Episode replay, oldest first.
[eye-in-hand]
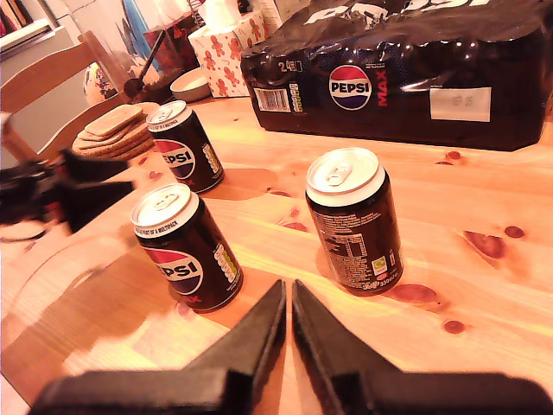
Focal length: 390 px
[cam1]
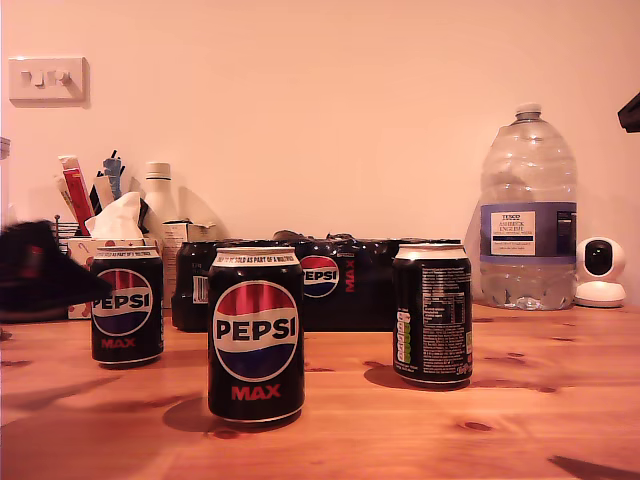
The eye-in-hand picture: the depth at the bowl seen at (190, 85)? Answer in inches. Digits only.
33.4
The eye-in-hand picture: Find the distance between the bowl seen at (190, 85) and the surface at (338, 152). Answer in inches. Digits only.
25.1
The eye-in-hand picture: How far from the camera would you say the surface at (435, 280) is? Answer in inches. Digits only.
12.7
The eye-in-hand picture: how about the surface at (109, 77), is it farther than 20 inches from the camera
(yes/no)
Yes.
